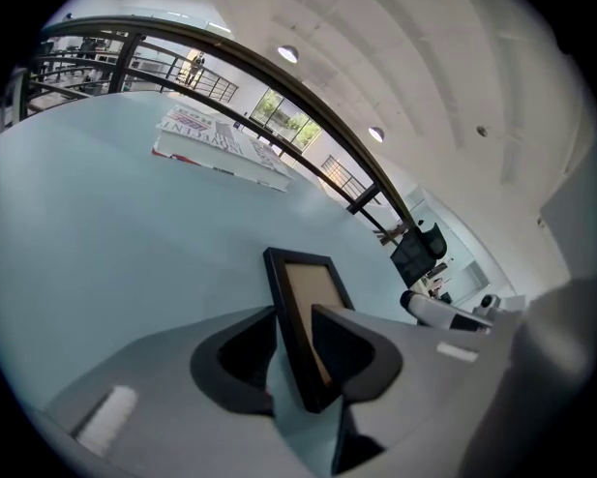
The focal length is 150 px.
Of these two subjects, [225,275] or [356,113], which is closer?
[225,275]

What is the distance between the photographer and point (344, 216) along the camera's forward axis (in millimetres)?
540

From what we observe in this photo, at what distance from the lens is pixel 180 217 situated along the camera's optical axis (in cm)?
11.2

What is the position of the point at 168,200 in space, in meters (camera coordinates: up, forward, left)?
(0.037, 0.111, 0.126)

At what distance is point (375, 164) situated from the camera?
24.22 inches

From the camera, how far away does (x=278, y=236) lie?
7.57 inches

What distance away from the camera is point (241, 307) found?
4.12 inches

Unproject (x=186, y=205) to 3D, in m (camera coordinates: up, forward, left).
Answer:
(0.033, 0.123, 0.113)

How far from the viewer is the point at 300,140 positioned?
201.92 inches

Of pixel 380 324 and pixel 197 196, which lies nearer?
pixel 380 324

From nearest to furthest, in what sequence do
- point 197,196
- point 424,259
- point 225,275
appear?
point 225,275
point 197,196
point 424,259

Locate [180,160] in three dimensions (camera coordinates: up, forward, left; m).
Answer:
(0.105, 0.148, 0.158)

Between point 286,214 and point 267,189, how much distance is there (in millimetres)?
63

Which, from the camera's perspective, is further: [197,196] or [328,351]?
[197,196]

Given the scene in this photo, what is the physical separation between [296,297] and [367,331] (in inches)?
3.39

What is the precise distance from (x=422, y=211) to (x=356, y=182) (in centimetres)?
250.8

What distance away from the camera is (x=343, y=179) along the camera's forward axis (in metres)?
5.082

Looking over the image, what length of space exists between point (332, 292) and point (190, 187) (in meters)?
0.214

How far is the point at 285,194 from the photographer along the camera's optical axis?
0.970ft

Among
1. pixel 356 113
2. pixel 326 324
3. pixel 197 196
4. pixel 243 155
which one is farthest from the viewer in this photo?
pixel 356 113

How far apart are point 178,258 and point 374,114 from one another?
5.882m

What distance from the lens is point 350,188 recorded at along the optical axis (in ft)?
15.997

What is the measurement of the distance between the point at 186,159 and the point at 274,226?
158 millimetres
